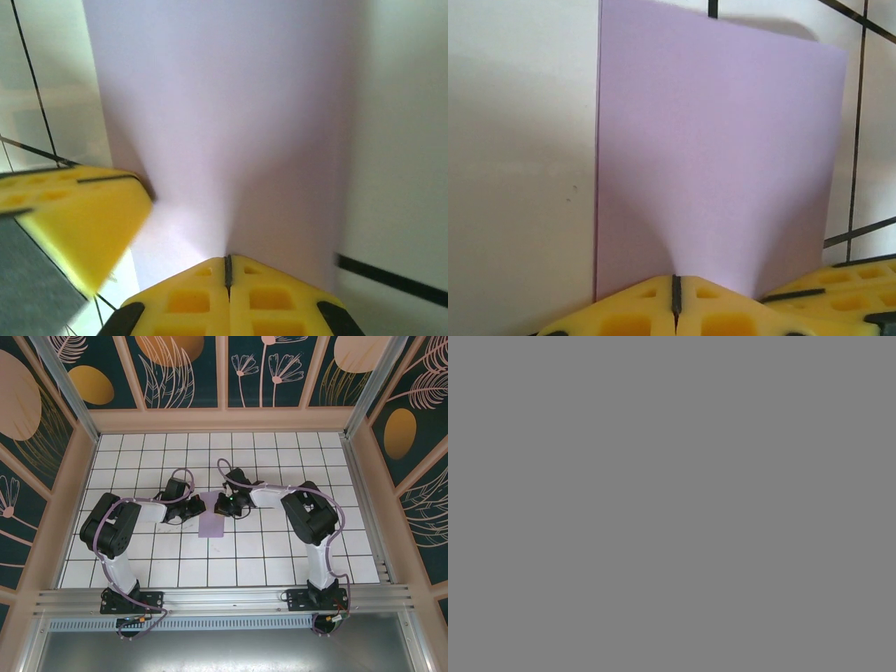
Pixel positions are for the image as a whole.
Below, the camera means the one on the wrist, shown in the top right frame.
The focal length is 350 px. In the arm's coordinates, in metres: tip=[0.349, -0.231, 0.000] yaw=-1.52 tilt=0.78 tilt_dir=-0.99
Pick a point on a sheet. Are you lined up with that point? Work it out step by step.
Sheet: pixel (716, 146)
Where the gripper would land if lowered vertically: (675, 292)
Error right in the picture ~ 0.010 m
Error up in the picture ~ 0.039 m
Picture right, in the arm's axes = (cos(yaw), sin(yaw)) = (cos(-1.52), sin(-1.52)) = (0.051, -0.999)
Picture up, in the arm's axes = (-sin(yaw), cos(yaw)) = (0.999, 0.051)
Move = error right * picture right + error up * picture up = 0.010 * (0.051, -0.999) + 0.039 * (0.999, 0.051) = (0.039, -0.008) m
Goal = tip + move = (0.349, -0.231) + (0.039, -0.008) = (0.388, -0.239) m
Distance to move = sqrt(0.039**2 + (-0.008)**2) = 0.040 m
Lined up (within 0.02 m)? 0.040 >= 0.02, so no
